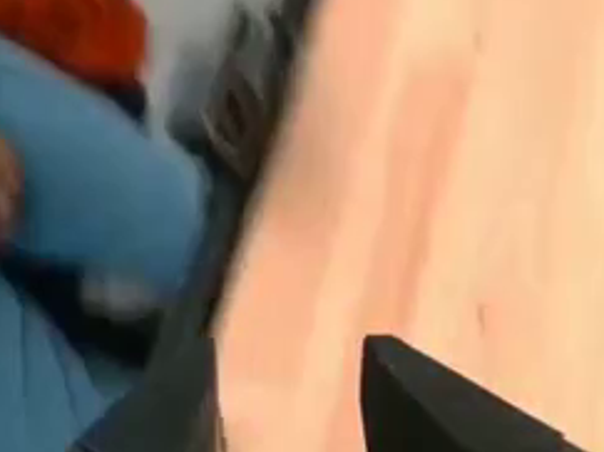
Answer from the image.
Is pixel (45, 368) more distant from the camera than 40 centimetres?

yes

What is the depth value of pixel (105, 199)?

I'd estimate 81.1 centimetres.

Give me the range from the camera to pixel (90, 132).

Approximately 81.0 centimetres.

Estimate the depth separation of pixel (50, 433) relative to pixel (234, 194).

By about 35.4 centimetres.

Pixel (83, 309) is how far from the camera?

About 86.7 centimetres from the camera.

